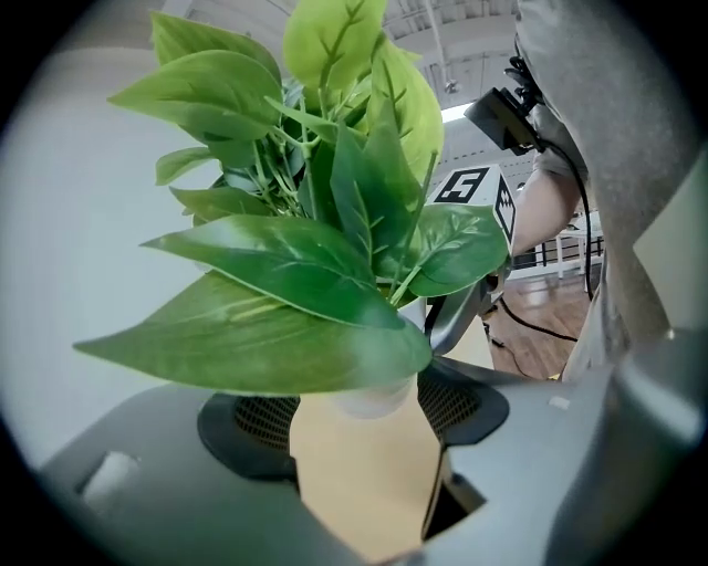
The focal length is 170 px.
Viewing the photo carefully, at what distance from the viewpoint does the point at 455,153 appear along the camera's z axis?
3.294 meters

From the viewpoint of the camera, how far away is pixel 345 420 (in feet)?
0.826

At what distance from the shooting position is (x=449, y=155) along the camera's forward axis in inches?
133.87
